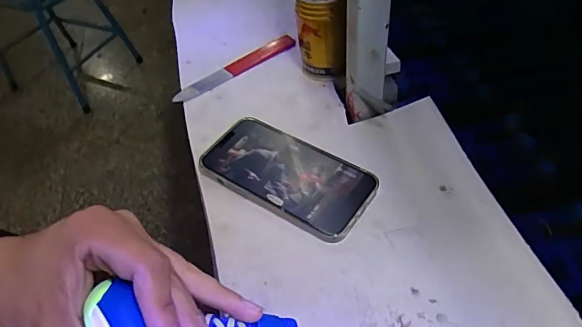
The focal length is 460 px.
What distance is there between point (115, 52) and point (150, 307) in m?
1.79

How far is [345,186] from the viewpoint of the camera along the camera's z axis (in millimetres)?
420

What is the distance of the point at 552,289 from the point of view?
1.147ft

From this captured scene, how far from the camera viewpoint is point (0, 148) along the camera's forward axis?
1.64m

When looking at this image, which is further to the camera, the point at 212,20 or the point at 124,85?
the point at 124,85

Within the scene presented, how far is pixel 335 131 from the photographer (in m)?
0.47

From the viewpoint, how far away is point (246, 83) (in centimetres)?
54.0

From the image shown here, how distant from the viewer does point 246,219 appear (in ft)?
1.36

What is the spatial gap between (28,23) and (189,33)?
1.25 m

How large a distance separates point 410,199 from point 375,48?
0.464ft

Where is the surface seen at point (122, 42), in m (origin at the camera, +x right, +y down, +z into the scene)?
(-0.650, -0.465, 1.806)

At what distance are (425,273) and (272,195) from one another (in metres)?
0.15

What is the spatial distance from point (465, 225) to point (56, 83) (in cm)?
181.8

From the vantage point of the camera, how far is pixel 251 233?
0.40 meters

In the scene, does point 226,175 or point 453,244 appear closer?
point 453,244

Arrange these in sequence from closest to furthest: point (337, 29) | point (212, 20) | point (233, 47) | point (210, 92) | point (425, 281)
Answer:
point (425, 281) → point (337, 29) → point (210, 92) → point (233, 47) → point (212, 20)

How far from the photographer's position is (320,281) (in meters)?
0.37

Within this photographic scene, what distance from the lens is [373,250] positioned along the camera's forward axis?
0.38 m

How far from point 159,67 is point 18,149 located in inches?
23.45

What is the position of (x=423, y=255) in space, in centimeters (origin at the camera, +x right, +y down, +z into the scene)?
(10.9, 7.6, 37.8)

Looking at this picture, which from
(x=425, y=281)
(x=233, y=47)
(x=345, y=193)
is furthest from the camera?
(x=233, y=47)

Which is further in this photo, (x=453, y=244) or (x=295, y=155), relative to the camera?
(x=295, y=155)

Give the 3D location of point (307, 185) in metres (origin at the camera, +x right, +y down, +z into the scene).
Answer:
(0.015, 0.020, 0.425)
